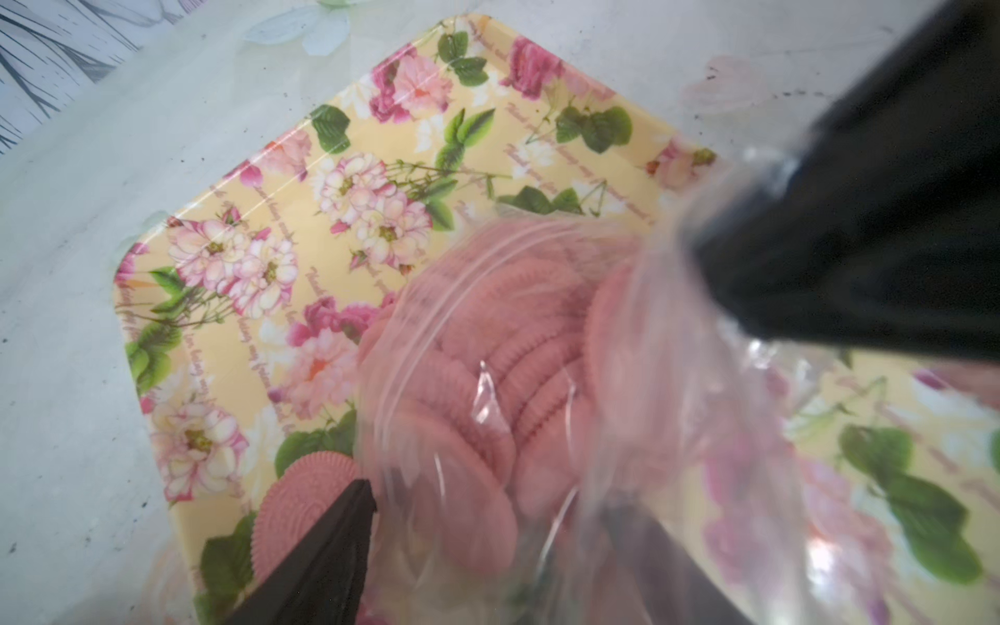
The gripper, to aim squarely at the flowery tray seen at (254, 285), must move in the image up.
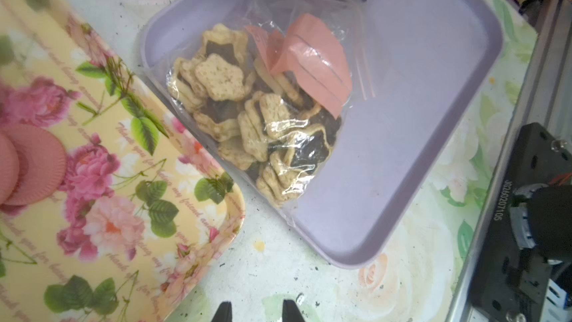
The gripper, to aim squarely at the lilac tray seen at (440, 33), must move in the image up.
